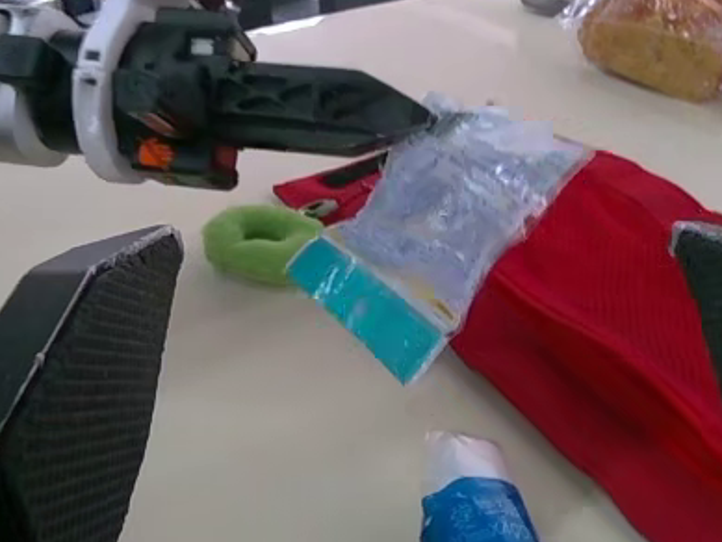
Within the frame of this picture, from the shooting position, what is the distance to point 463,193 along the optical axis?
0.782ft

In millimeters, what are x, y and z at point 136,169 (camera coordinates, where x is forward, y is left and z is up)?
(280, 88, 40)

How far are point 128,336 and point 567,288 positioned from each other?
29.8 centimetres

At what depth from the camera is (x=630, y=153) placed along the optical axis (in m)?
0.494

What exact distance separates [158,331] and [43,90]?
0.207m

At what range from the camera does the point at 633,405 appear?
29.6cm

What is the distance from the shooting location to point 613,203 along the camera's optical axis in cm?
40.9

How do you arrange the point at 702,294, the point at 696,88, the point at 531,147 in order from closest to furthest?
1. the point at 702,294
2. the point at 531,147
3. the point at 696,88

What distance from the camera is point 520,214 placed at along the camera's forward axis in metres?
0.233

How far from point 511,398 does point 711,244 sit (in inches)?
8.74

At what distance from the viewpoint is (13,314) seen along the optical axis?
0.070 m

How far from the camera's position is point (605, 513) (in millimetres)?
268

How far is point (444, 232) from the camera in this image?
23.6 cm

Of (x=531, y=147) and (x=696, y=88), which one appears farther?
(x=696, y=88)

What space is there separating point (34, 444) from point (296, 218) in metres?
0.333

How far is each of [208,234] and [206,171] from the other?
119 millimetres

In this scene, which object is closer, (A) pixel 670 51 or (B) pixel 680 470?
(B) pixel 680 470

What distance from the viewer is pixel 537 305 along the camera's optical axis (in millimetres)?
332

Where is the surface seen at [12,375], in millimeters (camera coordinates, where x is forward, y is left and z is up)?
(62, 30, -9)

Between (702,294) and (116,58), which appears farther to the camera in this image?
(116,58)

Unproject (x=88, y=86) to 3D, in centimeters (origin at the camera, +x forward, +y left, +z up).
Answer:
(25.2, 9.7, 6.6)

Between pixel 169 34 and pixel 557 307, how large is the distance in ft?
0.666

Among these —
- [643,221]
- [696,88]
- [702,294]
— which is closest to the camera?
[702,294]
